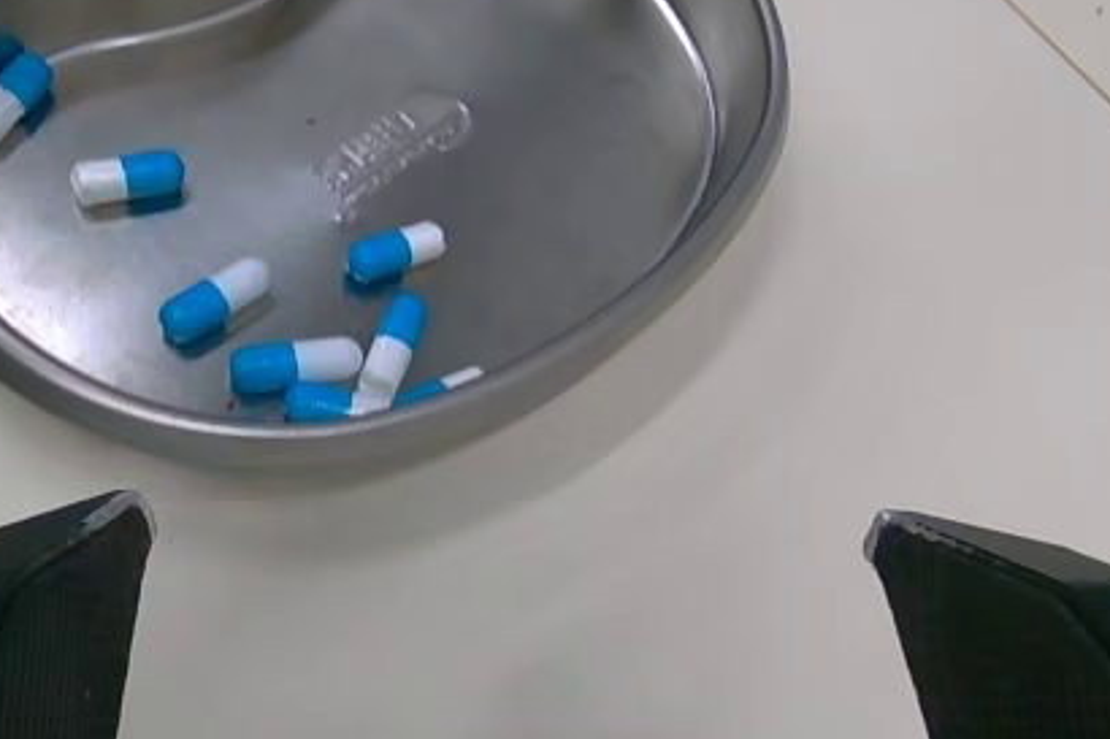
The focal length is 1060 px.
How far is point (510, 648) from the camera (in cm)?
16.9
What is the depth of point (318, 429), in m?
0.156
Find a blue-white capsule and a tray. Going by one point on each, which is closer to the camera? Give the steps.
Blue-white capsule: pixel (193, 315), depth ≈ 17.7 cm
Tray: pixel (475, 23), depth ≈ 22.2 cm
Depths: 17.7 < 22.2
Closer to the camera: blue-white capsule
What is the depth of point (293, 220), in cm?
19.4
